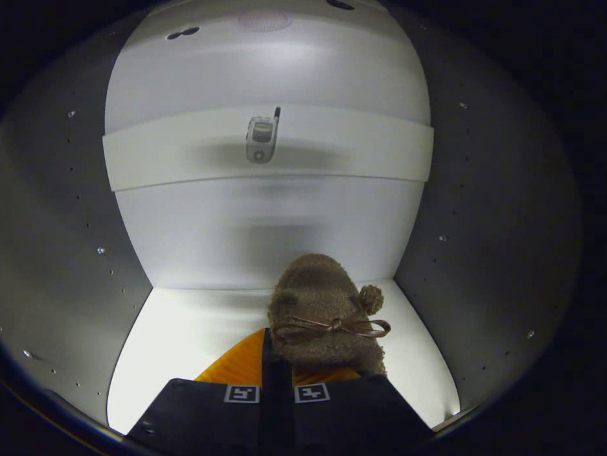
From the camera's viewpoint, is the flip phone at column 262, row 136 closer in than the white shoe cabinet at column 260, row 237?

yep

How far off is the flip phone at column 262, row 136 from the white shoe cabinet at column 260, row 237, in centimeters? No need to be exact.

approx. 11 centimeters

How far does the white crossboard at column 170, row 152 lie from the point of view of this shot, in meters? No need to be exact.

approx. 0.15 meters

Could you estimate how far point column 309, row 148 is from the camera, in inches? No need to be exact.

approx. 7 inches

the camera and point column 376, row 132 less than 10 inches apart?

yep

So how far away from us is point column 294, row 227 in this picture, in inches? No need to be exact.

approx. 8 inches

